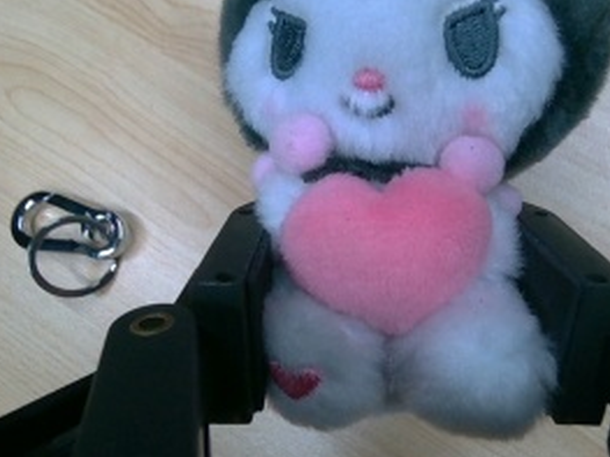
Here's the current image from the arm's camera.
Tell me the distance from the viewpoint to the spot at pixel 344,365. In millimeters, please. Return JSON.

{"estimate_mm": 71}

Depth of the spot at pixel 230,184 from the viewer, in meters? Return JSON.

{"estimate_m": 0.189}

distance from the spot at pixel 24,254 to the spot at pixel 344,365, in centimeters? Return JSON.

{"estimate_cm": 17.7}

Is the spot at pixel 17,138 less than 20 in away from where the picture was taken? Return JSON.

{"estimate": true}

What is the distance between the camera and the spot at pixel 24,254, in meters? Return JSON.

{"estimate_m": 0.206}

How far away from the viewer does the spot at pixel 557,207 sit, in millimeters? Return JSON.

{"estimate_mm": 164}

